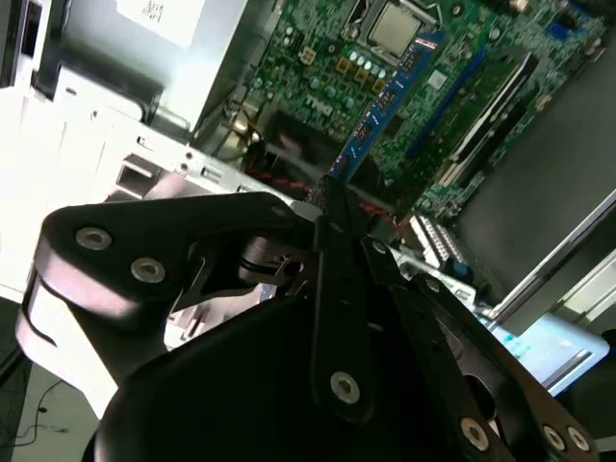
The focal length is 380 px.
If you measured from the camera, how much farther would the spot at pixel (265, 187) be than the spot at pixel (47, 254)?
a. 12 inches
b. 6 inches
c. 23 inches
Answer: b.
is the bluish ram located at (390, 101) behind the green motherboard located at (318, 67) depth-wise
a. No
b. Yes
Answer: a.
Is the spot at pixel (81, 44) nearer to the camera than the spot at pixel (522, 156), or the other way round?
a. the spot at pixel (81, 44)
b. the spot at pixel (522, 156)
Answer: a.
What's the camera's distance to the spot at pixel (96, 21)?
a. 7 inches
b. 12 inches
Answer: a.
I want the one farther from the camera, the spot at pixel (24, 321) or the spot at pixel (541, 40).
a. the spot at pixel (541, 40)
b. the spot at pixel (24, 321)
Answer: a.
